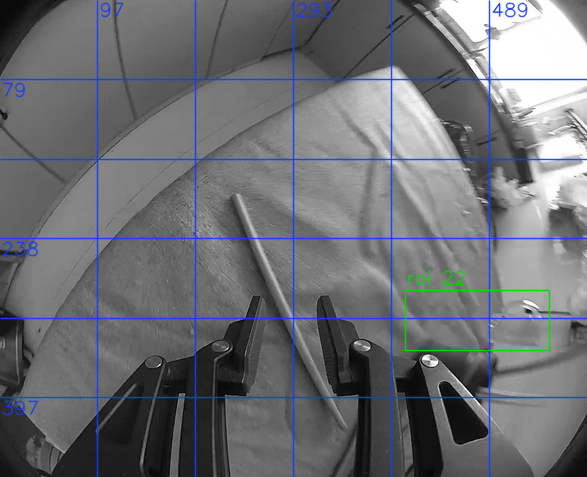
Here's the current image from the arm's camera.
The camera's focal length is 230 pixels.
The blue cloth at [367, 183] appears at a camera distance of 20.2 centimetres.
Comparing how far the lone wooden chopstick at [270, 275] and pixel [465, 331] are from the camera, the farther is pixel [465, 331].
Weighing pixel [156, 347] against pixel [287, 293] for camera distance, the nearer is pixel [156, 347].
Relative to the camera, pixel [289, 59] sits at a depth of 104.3 centimetres.
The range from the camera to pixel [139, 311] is 11.6 centimetres.
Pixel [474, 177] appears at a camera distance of 50.7 centimetres.
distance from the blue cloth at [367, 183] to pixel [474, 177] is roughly 59.9 centimetres
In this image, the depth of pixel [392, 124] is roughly 23.4 centimetres.
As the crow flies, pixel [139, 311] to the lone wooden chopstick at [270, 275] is 9.4 centimetres.
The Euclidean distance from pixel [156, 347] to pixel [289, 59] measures 152.3 centimetres.
